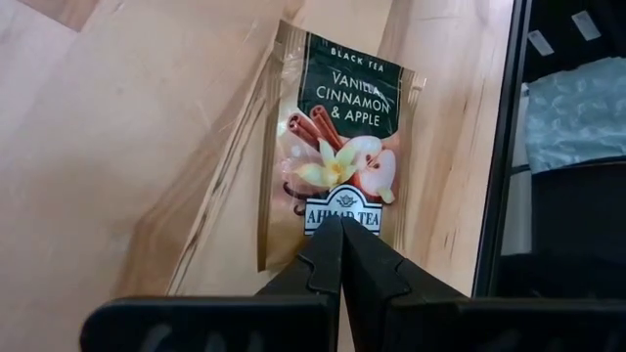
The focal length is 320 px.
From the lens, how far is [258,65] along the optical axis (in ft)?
0.32

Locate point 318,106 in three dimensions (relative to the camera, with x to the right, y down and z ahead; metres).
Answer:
(0.001, -0.024, 0.102)

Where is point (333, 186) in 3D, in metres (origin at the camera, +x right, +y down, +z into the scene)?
(0.006, 0.002, 0.106)

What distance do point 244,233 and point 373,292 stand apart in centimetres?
4.4

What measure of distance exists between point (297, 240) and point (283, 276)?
37mm

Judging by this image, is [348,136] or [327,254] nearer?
[327,254]

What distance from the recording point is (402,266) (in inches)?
2.73

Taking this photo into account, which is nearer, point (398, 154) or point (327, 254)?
point (327, 254)

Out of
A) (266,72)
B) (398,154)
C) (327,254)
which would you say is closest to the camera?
(327,254)

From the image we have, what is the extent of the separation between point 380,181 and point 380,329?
2.38 inches

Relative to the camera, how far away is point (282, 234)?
10.0cm

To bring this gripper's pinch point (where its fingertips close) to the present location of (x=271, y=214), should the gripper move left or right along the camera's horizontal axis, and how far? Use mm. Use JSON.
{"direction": "left", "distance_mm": 24}

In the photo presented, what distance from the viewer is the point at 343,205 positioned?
0.354ft

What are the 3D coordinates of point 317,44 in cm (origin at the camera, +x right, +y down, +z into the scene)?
(0.1, -4.4, 10.4)

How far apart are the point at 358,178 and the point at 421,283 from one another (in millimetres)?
53

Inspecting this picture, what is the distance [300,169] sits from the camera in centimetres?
10.1

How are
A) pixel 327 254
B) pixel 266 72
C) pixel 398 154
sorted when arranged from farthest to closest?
pixel 398 154 → pixel 266 72 → pixel 327 254

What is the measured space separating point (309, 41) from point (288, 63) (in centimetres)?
1.1

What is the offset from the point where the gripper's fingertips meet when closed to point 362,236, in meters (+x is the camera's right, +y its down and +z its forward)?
(0.003, -0.003, -0.023)

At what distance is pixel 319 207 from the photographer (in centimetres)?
10.4

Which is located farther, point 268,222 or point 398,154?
point 398,154

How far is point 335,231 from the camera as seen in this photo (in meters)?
0.09

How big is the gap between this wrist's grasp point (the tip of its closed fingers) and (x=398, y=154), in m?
0.04

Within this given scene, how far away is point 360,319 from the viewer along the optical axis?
7.7 cm

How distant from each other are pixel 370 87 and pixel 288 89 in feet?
0.10

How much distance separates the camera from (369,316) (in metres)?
0.07
